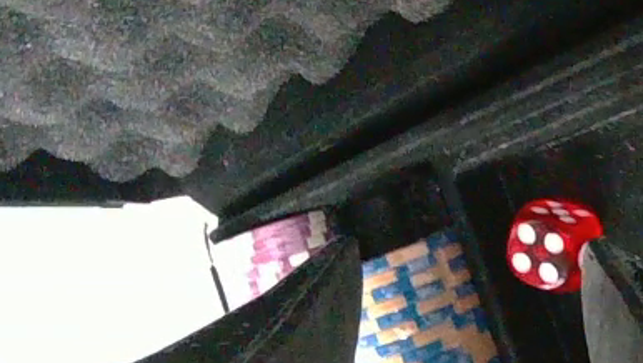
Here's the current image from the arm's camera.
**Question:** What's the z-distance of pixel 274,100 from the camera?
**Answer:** ~19.5 cm

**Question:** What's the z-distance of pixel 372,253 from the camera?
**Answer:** ~21.4 cm

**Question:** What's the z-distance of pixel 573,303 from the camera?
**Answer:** ~17.6 cm

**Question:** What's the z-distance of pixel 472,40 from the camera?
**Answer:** ~14.8 cm

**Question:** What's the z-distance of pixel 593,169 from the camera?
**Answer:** ~16.7 cm

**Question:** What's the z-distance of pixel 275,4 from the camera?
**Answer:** ~15.4 cm

